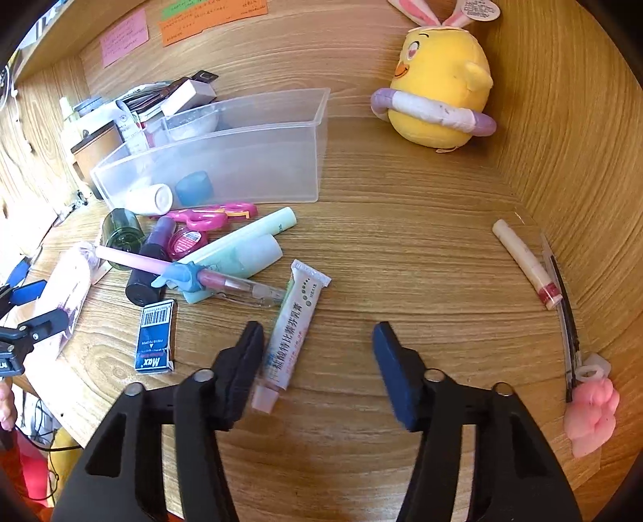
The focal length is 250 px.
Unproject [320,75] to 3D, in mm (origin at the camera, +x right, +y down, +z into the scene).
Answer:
(7, -311, 315)

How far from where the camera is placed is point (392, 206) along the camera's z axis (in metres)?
0.199

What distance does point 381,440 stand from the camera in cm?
9.2

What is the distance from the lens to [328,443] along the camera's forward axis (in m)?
0.094

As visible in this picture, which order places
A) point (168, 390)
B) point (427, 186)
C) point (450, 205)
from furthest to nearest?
point (427, 186) → point (450, 205) → point (168, 390)

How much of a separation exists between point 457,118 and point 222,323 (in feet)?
0.879

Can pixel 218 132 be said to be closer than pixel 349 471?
No

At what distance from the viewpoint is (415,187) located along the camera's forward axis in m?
0.218

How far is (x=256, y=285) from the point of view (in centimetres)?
14.2

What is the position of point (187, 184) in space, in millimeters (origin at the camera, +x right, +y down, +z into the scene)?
(-120, -77, 199)

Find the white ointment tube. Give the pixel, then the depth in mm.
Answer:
[293, 325], 125 mm

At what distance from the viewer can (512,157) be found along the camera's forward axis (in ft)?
0.668

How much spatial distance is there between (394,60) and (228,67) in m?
0.276

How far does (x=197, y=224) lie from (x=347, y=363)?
0.137 metres

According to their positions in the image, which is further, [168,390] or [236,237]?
[236,237]

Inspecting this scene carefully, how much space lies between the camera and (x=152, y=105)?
0.919 ft

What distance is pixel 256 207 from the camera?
0.698 ft

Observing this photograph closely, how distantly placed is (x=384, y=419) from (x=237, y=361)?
0.241 feet
